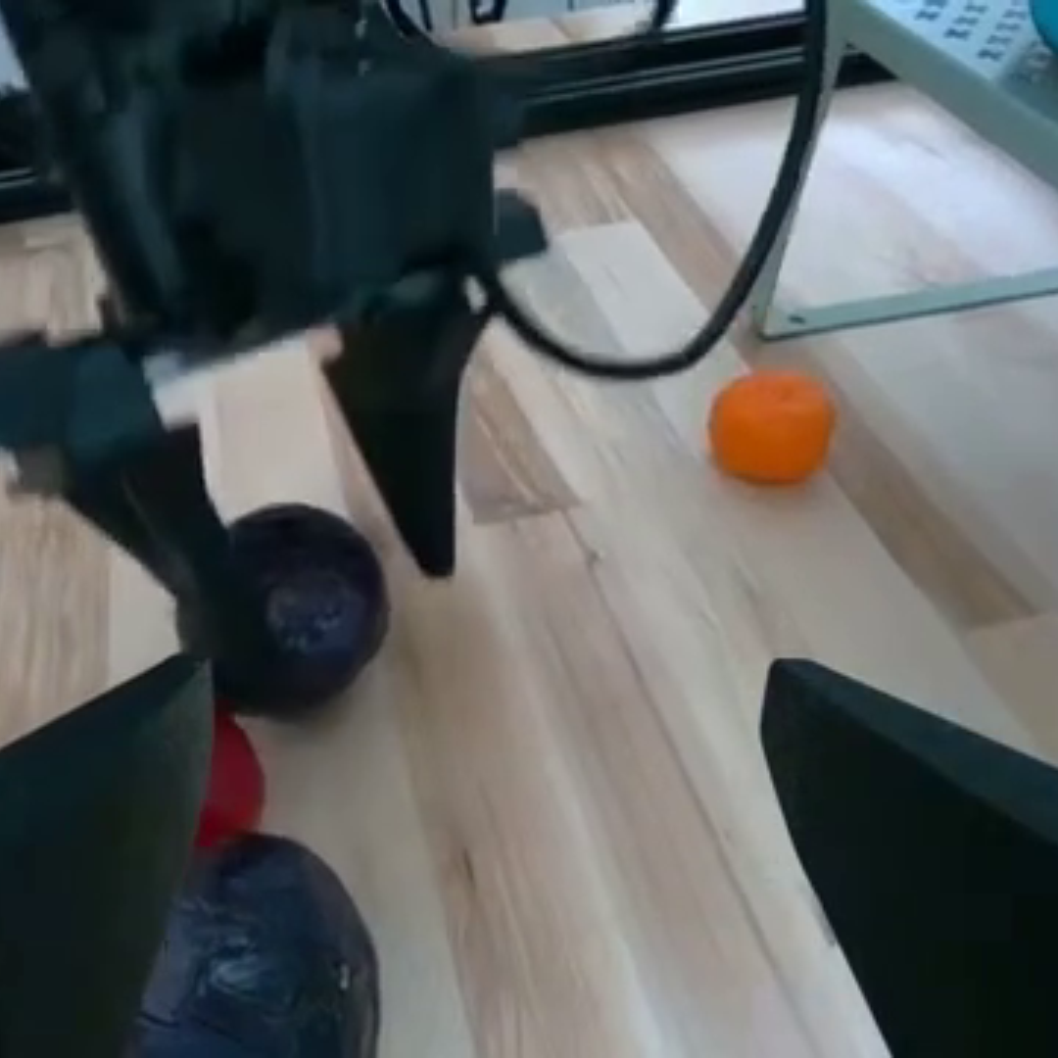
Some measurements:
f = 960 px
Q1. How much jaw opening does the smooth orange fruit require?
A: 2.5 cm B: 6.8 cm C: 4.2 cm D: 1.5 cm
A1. C: 4.2 cm

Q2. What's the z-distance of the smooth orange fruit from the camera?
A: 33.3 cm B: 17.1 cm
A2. A: 33.3 cm

